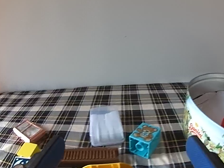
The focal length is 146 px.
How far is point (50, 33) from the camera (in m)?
0.345
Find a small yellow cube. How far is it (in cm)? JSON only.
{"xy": [28, 150], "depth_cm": 16.9}
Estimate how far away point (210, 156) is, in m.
0.074
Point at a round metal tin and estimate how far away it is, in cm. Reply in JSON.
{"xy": [213, 135], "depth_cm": 15.2}
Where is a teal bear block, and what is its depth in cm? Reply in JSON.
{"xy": [144, 142], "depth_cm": 18.0}
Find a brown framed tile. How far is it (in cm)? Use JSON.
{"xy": [31, 131], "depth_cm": 21.8}
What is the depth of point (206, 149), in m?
0.083
